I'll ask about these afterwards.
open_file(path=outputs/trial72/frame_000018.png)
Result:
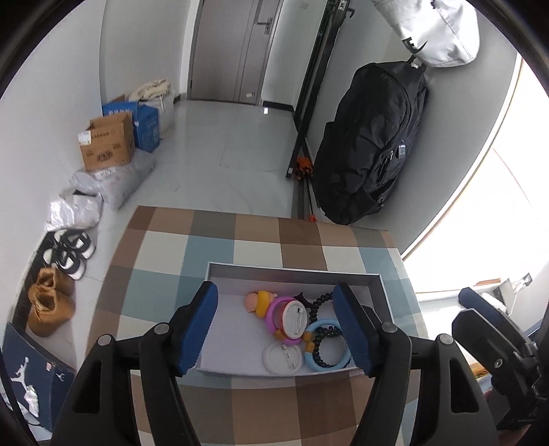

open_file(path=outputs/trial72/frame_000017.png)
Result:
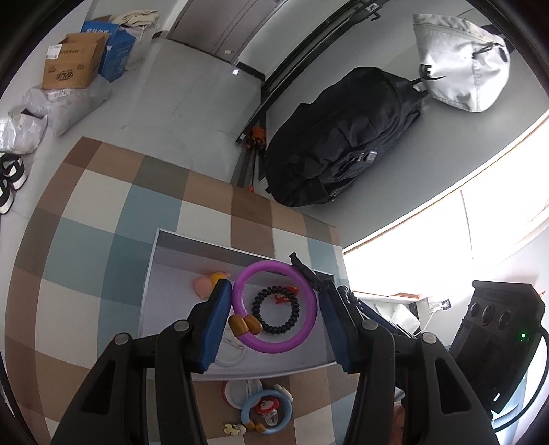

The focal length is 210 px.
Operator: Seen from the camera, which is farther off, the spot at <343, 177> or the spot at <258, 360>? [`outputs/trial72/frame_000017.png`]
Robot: Looking at the spot at <343, 177> and the spot at <258, 360>, the one further back is the spot at <343, 177>.
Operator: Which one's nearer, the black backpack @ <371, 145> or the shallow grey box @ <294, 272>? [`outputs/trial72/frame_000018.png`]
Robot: Of the black backpack @ <371, 145> and the shallow grey box @ <294, 272>, the shallower in depth is the shallow grey box.
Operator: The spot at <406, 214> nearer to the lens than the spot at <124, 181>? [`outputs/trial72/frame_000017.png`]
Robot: no
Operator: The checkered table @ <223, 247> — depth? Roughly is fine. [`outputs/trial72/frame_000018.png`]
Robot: From where the picture was taken, the checkered table @ <223, 247> is about 0.27 meters away.
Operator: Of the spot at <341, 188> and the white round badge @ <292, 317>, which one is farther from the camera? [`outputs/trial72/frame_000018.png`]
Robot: Of the white round badge @ <292, 317> and the spot at <341, 188>, the one sitting further away is the spot at <341, 188>.
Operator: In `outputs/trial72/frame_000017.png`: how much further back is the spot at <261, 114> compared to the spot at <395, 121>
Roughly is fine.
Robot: Behind the spot at <395, 121>, at a greater camera distance, sits the spot at <261, 114>, by 0.61 meters.
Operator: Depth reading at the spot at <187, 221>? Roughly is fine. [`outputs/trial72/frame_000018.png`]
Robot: From where the picture was taken, the spot at <187, 221> is about 0.29 meters away.
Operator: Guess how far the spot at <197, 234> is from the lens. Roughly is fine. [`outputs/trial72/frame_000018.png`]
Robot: The scene depth at the spot at <197, 234> is 0.28 meters.
